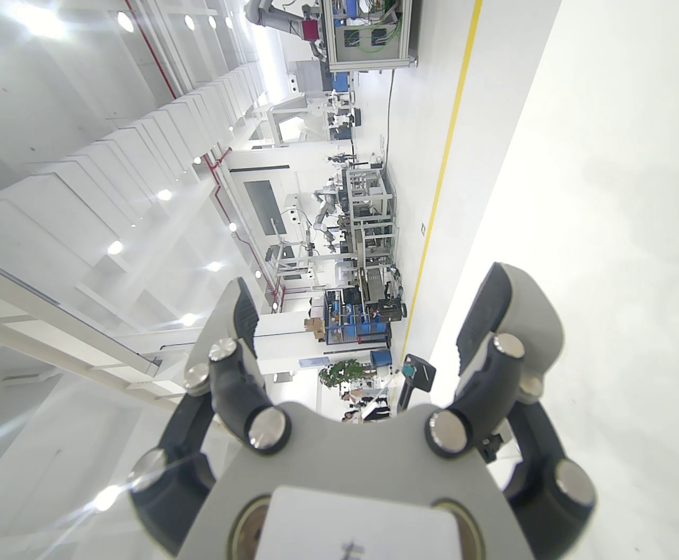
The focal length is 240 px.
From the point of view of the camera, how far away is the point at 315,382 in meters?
6.309

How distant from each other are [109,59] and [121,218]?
247.9 centimetres

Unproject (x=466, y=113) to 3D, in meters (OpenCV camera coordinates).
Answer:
(0.781, -1.096, 1.735)

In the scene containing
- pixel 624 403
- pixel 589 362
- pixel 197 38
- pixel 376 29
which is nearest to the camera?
pixel 624 403

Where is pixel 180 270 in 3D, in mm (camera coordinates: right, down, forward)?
(-3538, 162, 4648)

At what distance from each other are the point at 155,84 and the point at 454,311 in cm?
621.0

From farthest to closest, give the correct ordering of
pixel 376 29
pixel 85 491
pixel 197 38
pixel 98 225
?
1. pixel 197 38
2. pixel 85 491
3. pixel 98 225
4. pixel 376 29

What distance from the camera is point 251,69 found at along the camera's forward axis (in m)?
5.568

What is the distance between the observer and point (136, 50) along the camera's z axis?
379.9cm

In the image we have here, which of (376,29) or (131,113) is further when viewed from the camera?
(131,113)

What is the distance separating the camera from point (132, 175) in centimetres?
325.2

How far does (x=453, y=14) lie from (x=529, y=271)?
2382mm

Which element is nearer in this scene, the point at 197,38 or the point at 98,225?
the point at 98,225

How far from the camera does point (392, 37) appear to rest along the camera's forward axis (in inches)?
92.12

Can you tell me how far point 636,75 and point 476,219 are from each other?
1.663 m

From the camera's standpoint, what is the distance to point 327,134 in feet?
20.164

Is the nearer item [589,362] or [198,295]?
[589,362]

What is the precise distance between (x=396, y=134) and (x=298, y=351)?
485.8 cm

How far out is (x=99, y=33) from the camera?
329.4 cm

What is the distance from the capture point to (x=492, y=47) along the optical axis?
1.400 meters

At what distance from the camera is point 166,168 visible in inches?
146.21

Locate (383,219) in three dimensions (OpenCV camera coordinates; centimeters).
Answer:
(42.1, -76.9, 427.4)

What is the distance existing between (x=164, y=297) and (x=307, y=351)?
2986 millimetres
